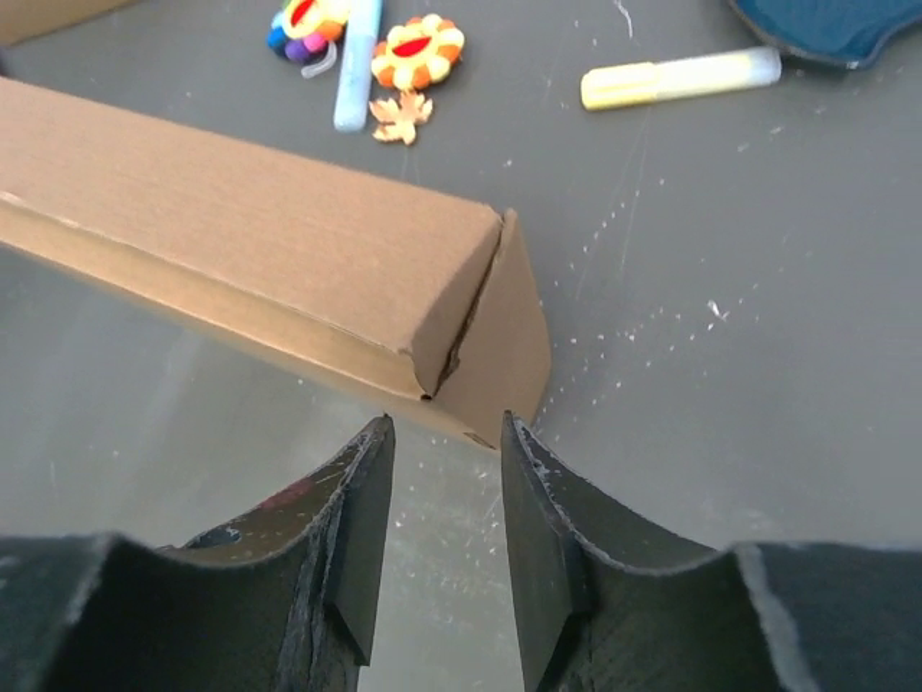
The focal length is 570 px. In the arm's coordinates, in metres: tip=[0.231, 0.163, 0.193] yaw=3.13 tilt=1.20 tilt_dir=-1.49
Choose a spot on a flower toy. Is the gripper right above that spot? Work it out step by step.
Flower toy: at (421, 51)
Where the gripper would land: (524, 484)
Error right in the picture ≈ -0.056 m
Error up in the picture ≈ 0.289 m
Picture right, in the arm's axes = (cos(yaw), sin(yaw)) = (cos(3.13), sin(3.13)) = (-1.000, 0.012)
Picture up, in the arm's axes = (-sin(yaw), cos(yaw)) = (-0.012, -1.000)
Move = error right × picture right + error up × picture up = -0.056 × (-1.000, 0.012) + 0.289 × (-0.012, -1.000) = (0.053, -0.290) m
Goal = tip + move = (0.231, 0.163) + (0.053, -0.290) = (0.284, -0.127) m
Distance to move = √(0.053² + (-0.290)²) = 0.295 m
Lined up (within 0.02 m)? 0.295 ≥ 0.02, so no
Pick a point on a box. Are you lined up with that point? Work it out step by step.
Box: at (385, 289)
Where the gripper would land: (524, 484)
Error right in the picture ≈ -0.014 m
Error up in the picture ≈ 0.036 m
Picture right, in the arm's axes = (cos(yaw), sin(yaw)) = (cos(3.13), sin(3.13)) = (-1.000, 0.012)
Picture up, in the arm's axes = (-sin(yaw), cos(yaw)) = (-0.012, -1.000)
Move = error right × picture right + error up × picture up = -0.014 × (-1.000, 0.012) + 0.036 × (-0.012, -1.000) = (0.014, -0.036) m
Goal = tip + move = (0.231, 0.163) + (0.014, -0.036) = (0.245, 0.127) m
Distance to move = √(0.014² + (-0.036)²) = 0.039 m
Lined up (within 0.02 m)? 0.039 ≥ 0.02, so no
